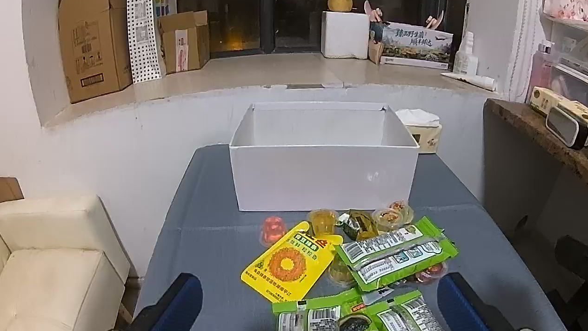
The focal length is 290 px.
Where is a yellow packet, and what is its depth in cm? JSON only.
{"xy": [289, 267], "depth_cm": 35.6}
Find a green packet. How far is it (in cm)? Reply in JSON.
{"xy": [382, 259], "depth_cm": 33.0}
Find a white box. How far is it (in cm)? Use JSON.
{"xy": [297, 156], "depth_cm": 40.6}
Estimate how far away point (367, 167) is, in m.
0.42
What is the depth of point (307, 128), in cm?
59.3
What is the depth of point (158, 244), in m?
0.39
